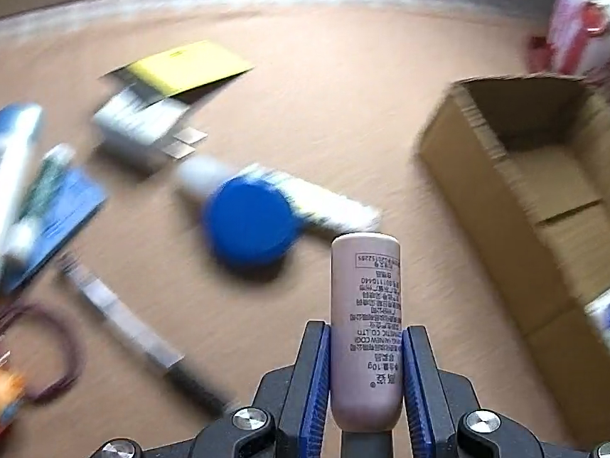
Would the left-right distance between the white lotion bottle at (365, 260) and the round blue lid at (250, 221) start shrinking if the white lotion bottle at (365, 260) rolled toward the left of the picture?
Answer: yes
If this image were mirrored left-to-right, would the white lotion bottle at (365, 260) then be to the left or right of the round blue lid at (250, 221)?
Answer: left
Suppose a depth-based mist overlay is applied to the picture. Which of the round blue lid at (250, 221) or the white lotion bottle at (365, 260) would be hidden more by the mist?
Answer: the round blue lid
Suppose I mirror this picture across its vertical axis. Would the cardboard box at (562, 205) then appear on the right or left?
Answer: left
